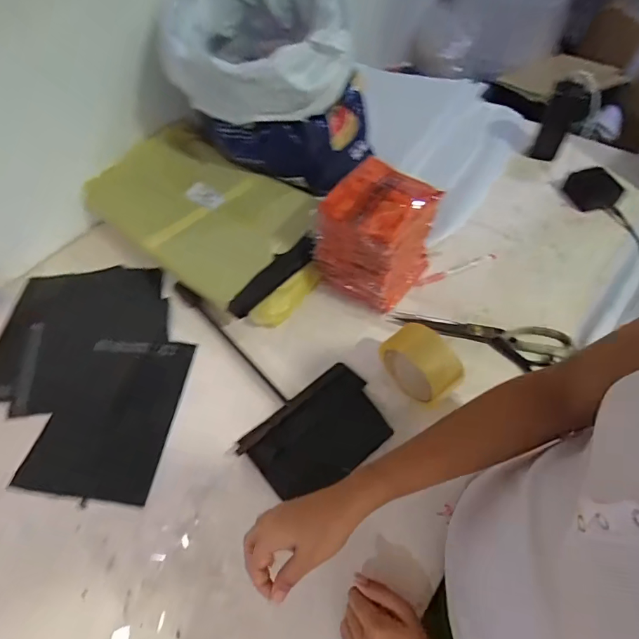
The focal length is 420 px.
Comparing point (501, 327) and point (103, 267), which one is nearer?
point (501, 327)

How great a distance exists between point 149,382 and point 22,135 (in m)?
0.880

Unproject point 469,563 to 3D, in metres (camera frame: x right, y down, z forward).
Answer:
(0.141, 0.230, 0.395)

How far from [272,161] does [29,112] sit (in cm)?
82.1

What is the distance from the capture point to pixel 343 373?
587 mm

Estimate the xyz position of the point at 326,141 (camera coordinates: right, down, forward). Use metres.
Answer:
(0.011, -0.295, 0.694)

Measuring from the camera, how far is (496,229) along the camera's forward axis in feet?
2.411

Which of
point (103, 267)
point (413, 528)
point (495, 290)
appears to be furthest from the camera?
point (103, 267)

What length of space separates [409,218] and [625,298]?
23.36 inches

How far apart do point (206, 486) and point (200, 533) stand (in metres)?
0.051

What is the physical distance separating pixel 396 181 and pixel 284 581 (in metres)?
0.497

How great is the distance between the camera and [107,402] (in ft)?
2.139

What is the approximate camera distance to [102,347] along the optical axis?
0.646m

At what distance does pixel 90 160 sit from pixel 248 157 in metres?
0.743

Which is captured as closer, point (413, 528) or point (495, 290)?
point (413, 528)

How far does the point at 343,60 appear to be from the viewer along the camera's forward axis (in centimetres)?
59.8

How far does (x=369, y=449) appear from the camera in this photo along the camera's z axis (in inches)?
20.79

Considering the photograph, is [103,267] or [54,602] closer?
[54,602]

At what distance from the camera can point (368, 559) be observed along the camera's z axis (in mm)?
467

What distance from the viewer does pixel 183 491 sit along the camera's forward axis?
0.516 m

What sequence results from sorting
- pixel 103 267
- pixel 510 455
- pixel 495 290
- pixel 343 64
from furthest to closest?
1. pixel 103 267
2. pixel 495 290
3. pixel 343 64
4. pixel 510 455

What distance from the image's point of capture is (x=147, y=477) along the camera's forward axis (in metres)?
0.660

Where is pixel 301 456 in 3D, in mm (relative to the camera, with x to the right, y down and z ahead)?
(-22, 171, 525)
